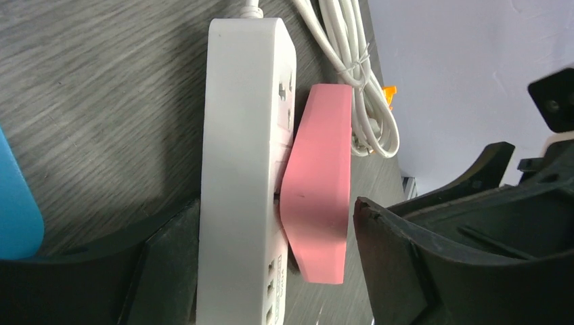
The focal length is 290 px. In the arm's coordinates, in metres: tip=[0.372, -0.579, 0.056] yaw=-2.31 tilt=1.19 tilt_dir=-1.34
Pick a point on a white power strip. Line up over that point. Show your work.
White power strip: at (252, 59)
Where the gripper would land: (280, 199)
Offset right in the image: about -0.029 m
Offset up in the image: about 0.062 m
Image right, in the arm's axes = (cos(yaw), sin(yaw)) = (cos(-2.31), sin(-2.31)) = (-0.674, -0.739)
Image up, in the arm's axes = (-sin(yaw), cos(yaw)) = (0.739, -0.674)
Move = offset right * image right + offset up * image up = -0.029 * (-0.674, -0.739) + 0.062 * (0.739, -0.674) = (0.065, -0.020) m
Target = tip + move = (0.372, -0.579) + (0.065, -0.020) = (0.437, -0.599) m
Length of the move = sqrt(0.065^2 + (-0.020)^2) = 0.068 m
Lined up before moving (within 0.02 m)? 0.068 >= 0.02, so no
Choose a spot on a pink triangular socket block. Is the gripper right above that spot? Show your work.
Pink triangular socket block: at (315, 186)
Where the gripper would land: (280, 199)
Offset right in the image: about 0.002 m
Offset up in the image: about 0.007 m
Image right, in the arm's axes = (cos(yaw), sin(yaw)) = (cos(-2.31), sin(-2.31)) = (-0.674, -0.739)
Image up, in the arm's axes = (-sin(yaw), cos(yaw)) = (0.739, -0.674)
Move = offset right * image right + offset up * image up = 0.002 * (-0.674, -0.739) + 0.007 * (0.739, -0.674) = (0.004, -0.006) m
Target = tip + move = (0.372, -0.579) + (0.004, -0.006) = (0.376, -0.585) m
Length of the move = sqrt(0.004^2 + (-0.006)^2) = 0.007 m
Lined up (within 0.02 m)? 0.007 < 0.02, so yes
